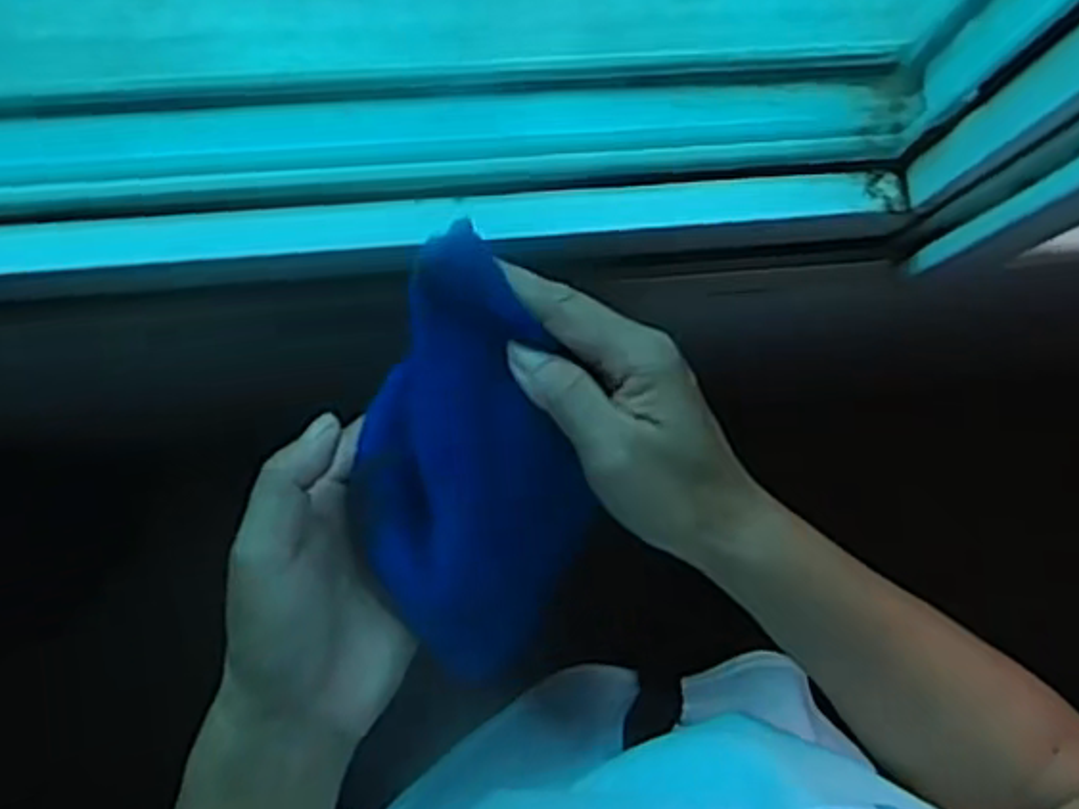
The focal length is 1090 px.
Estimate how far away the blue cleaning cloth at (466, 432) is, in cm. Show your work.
Edges: (422, 247), (516, 659)
Real size: about 16.4 cm
Size in pixels = sqrt((516 - 422)^2 + (659 - 247)^2) = 423 px
Depth = focal length * real size / size in pixels = 1090 * 16.4 / 423 = 42.3 cm
